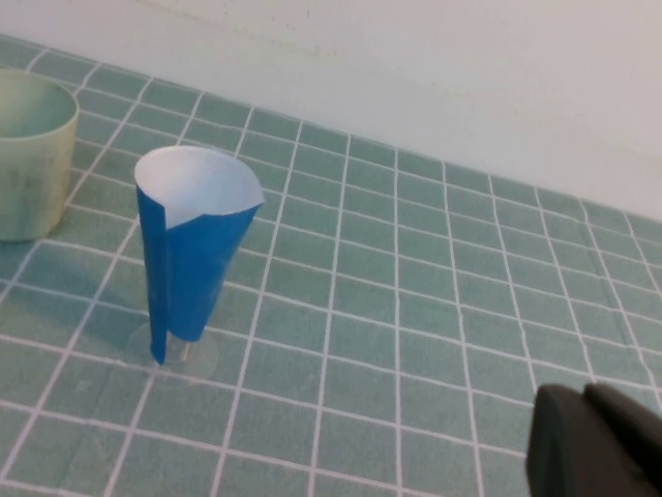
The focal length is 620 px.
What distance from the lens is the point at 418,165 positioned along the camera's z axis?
2.065 feet

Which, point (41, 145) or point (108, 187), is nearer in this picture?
point (41, 145)

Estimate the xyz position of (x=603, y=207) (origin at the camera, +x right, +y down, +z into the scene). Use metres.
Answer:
(0.299, -0.053, 0.673)

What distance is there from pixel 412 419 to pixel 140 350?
0.565 ft

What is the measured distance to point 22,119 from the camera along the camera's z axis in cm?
40.9

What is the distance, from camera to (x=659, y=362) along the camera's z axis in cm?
50.7

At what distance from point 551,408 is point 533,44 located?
546mm

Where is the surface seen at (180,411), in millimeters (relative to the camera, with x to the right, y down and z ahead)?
(-80, 86, 350)

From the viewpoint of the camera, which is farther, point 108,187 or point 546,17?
point 546,17

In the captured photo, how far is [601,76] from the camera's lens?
1.950 feet

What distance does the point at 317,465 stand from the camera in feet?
1.15

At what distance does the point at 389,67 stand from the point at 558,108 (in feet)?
0.56

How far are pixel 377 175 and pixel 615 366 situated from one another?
0.26 metres

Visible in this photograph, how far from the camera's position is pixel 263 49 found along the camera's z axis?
0.59 meters

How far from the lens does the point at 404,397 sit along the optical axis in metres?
0.41

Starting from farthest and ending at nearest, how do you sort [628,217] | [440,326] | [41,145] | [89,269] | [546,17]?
1. [628,217]
2. [546,17]
3. [440,326]
4. [89,269]
5. [41,145]

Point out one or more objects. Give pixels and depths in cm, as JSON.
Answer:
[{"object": "narrow dark blue cone cup", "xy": [191, 249], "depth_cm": 29.4}]

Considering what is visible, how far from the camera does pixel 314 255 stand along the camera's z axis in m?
0.48
